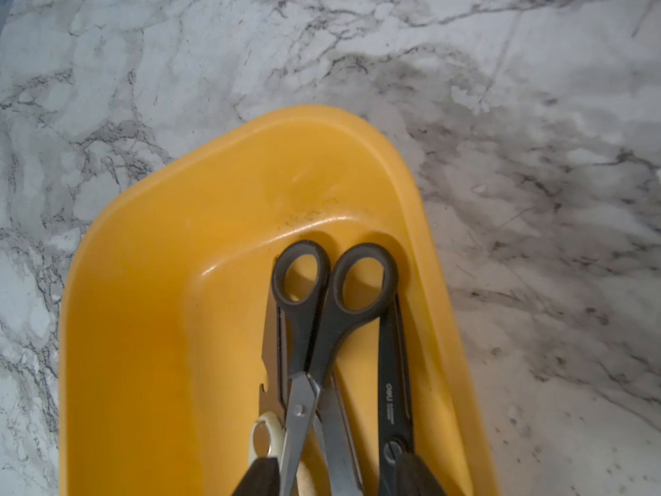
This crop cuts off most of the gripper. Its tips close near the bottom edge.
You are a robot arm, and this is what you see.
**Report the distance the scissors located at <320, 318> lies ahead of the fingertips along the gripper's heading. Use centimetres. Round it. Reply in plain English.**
Along the tool axis, the scissors located at <320, 318> sit beyond the tool tip by 7 cm.

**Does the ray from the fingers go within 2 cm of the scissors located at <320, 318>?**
yes

